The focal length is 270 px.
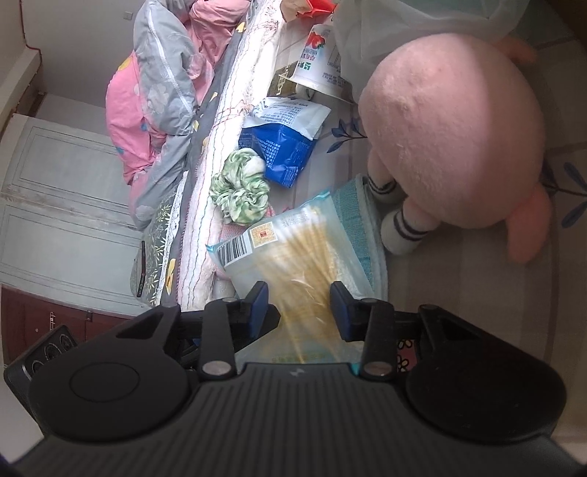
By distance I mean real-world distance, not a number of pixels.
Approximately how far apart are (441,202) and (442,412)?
8.6 centimetres

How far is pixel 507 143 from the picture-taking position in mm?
74

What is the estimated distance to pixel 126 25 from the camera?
1626mm

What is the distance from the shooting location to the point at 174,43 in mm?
669

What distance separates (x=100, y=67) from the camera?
81.79 inches

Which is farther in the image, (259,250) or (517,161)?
(259,250)

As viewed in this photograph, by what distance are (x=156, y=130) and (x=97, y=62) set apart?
246.7cm

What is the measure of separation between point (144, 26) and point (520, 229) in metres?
1.025

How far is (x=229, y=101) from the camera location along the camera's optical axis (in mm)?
370

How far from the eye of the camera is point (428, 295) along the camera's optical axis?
0.480 ft

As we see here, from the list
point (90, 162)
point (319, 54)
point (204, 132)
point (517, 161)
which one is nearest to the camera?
point (517, 161)

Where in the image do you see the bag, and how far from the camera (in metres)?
(294,257), 0.159 metres

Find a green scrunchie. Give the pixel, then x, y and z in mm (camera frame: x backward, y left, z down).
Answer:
(242, 191), at (-268, 57, -34)

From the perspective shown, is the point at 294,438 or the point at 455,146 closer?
the point at 294,438

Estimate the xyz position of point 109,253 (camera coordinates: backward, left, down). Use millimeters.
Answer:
(-2220, 1867, 274)

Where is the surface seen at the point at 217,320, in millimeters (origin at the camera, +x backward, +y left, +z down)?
(-79, 26, 30)

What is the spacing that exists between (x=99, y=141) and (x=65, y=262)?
1.348 meters

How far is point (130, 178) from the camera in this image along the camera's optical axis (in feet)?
4.078

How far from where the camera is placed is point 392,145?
0.110 m
